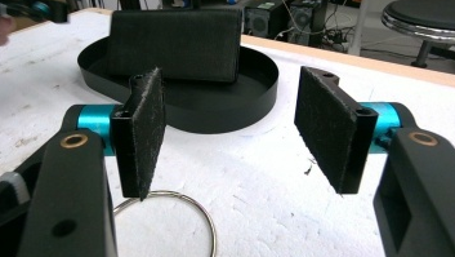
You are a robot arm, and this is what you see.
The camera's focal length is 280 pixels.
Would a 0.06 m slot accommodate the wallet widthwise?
no
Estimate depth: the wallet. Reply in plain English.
The depth at the wallet is 0.36 m.
